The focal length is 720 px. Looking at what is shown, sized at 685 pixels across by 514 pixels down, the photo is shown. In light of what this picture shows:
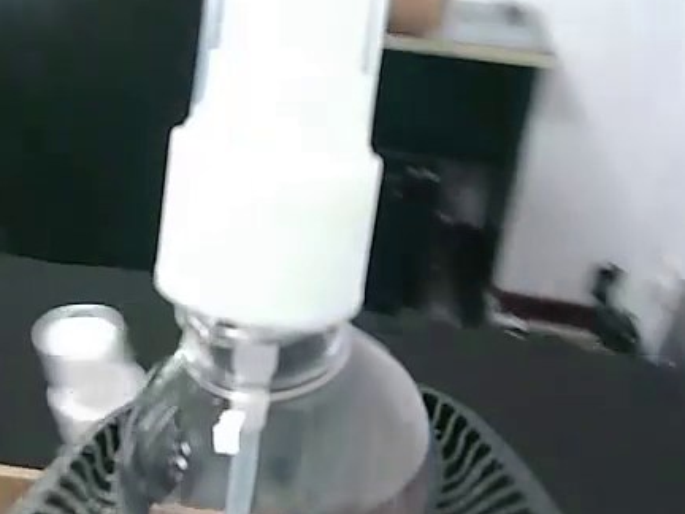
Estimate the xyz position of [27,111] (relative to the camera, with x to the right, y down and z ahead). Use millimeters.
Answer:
(-303, -140, 686)

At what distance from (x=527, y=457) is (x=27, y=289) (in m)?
0.304

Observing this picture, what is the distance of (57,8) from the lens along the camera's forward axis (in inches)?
25.36

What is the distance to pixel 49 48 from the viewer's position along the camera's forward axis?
2.166 feet

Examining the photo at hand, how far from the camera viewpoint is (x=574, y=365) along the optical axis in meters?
0.411

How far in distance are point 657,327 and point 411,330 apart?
0.826 metres

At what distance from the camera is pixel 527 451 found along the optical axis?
13.87 inches

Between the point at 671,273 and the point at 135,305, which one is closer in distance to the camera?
the point at 135,305

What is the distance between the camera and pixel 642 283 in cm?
124.1

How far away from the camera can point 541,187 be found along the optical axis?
5.194ft

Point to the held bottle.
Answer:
(297, 446)

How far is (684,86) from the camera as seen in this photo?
122.8cm

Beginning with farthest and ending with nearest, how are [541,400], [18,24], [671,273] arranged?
[671,273], [18,24], [541,400]

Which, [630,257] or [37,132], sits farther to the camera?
[630,257]

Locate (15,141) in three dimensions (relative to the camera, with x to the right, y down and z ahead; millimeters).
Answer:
(-321, -113, 698)

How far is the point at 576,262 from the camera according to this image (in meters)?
1.489

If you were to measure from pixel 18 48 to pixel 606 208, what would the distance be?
1.150m

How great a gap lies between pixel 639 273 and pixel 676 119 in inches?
10.48
